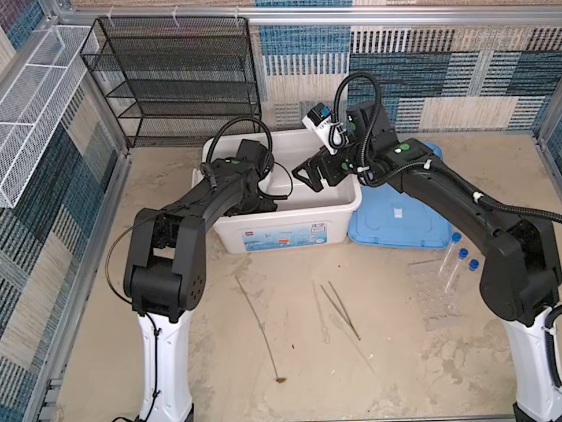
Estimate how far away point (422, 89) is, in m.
1.175
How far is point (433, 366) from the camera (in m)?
0.847
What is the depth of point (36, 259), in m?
0.878
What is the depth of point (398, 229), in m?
1.043
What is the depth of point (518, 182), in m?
1.150
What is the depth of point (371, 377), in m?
0.831
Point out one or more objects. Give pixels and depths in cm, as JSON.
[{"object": "metal tweezers", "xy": [347, 318], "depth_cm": 90.1}, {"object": "black wire mesh shelf", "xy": [160, 76], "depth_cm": 110.9}]
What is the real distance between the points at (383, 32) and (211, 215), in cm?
63.8
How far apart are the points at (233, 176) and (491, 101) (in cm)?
81.2
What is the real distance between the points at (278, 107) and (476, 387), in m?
0.806
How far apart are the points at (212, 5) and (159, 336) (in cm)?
70.2
